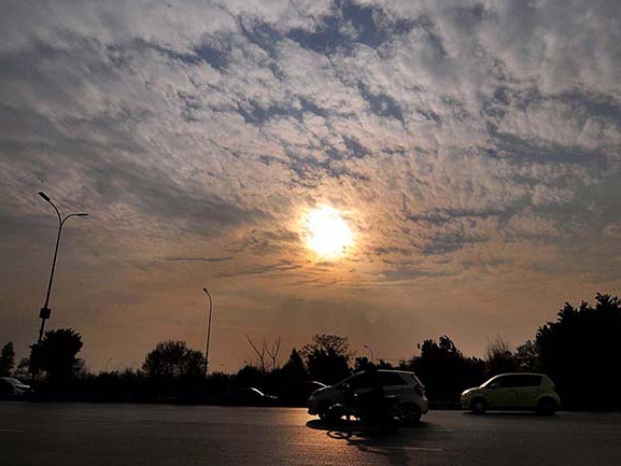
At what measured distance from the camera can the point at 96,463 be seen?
851cm

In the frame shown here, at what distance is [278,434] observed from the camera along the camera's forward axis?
13646 millimetres

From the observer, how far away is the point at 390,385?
728 inches

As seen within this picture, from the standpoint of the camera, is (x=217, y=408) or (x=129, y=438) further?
(x=217, y=408)

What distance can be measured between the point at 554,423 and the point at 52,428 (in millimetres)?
14902

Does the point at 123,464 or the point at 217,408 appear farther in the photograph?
the point at 217,408

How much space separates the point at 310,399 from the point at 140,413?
6620mm

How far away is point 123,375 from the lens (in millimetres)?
58718

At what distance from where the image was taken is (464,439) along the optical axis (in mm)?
12638

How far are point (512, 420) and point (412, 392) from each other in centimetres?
380

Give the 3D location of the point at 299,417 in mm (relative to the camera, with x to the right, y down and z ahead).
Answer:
(-437, 7209, 21523)

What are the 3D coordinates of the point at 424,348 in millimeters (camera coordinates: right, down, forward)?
(11524, 11767, 56460)

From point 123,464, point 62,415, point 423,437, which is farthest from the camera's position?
point 62,415

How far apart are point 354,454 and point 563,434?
6959mm

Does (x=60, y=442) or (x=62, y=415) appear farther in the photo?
(x=62, y=415)

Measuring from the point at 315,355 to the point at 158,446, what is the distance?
5473 centimetres

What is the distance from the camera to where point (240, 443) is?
37.3 feet

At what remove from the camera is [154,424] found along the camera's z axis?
15734mm

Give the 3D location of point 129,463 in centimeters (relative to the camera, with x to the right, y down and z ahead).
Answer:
(-284, 363, 856)

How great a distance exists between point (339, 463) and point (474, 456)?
101 inches

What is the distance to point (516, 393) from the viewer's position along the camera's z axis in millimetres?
23545

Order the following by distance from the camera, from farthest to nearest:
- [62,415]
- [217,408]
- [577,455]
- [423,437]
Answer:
[217,408], [62,415], [423,437], [577,455]

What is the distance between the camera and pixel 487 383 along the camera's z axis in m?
24.3
